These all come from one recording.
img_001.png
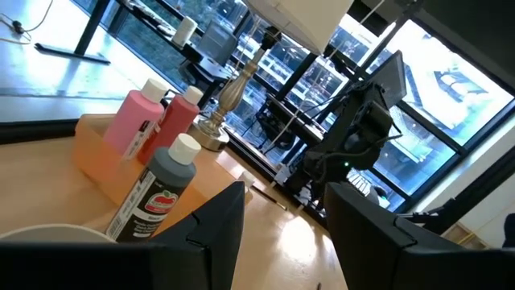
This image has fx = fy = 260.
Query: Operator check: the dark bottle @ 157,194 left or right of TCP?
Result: left
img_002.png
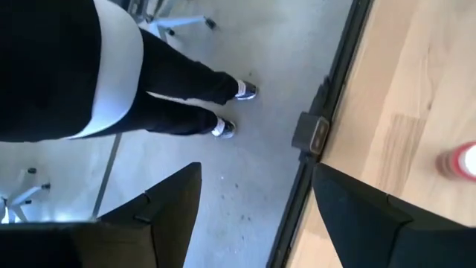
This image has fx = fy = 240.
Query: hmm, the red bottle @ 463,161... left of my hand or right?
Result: right
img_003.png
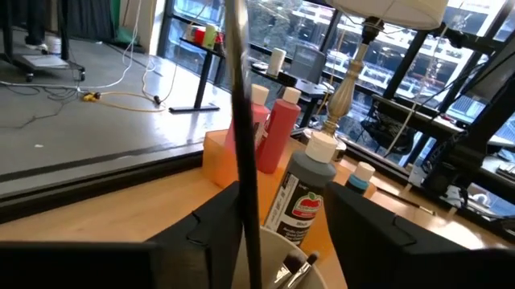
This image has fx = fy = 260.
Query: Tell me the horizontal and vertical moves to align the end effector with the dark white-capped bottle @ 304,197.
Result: right: 3.4 centimeters and down: 8.1 centimeters
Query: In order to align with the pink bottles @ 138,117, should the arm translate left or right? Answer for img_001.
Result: left
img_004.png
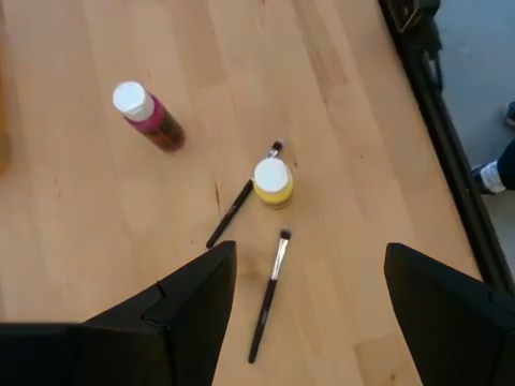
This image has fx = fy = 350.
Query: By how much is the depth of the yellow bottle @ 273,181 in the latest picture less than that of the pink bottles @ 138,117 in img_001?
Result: 7.6 centimeters
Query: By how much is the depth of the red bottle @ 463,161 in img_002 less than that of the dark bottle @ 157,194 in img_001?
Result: 8.1 centimeters
